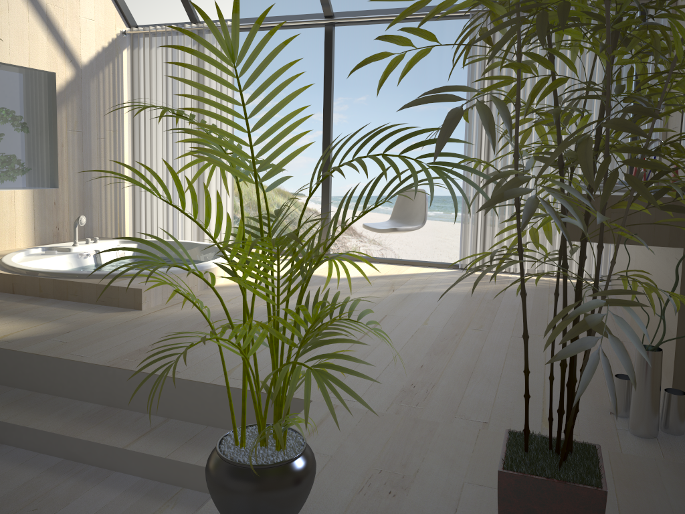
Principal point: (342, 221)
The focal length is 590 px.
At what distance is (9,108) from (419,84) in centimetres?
1165

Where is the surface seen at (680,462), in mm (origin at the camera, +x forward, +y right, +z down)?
(1767, 1009, 720)

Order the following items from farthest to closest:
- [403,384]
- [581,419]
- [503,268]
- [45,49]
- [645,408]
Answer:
[45,49] → [403,384] → [581,419] → [645,408] → [503,268]

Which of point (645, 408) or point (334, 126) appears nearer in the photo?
point (645, 408)

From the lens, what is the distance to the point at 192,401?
7.65 feet

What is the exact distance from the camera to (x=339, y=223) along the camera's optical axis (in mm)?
15500

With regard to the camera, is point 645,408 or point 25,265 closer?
point 645,408

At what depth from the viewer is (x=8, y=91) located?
461 centimetres

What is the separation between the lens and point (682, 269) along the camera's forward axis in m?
2.06

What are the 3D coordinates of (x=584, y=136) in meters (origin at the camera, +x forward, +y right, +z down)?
(1.12, 0.46, -0.16)

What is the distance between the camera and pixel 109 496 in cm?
199

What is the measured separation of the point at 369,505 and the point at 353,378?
89 centimetres

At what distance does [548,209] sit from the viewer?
3.15 ft

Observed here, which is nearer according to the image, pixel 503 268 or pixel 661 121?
pixel 503 268

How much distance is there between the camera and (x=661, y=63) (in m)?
1.14

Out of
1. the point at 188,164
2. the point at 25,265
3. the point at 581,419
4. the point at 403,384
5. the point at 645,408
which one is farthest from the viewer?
the point at 25,265

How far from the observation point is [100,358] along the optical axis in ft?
8.40

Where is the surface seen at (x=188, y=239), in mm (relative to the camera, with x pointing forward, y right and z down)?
(5696, -1477, 178)

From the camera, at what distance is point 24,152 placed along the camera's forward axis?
478cm

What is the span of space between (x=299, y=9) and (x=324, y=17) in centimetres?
1034

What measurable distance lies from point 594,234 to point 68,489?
2.05 metres

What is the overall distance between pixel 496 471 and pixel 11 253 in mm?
3858

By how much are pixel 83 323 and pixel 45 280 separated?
27.9 inches
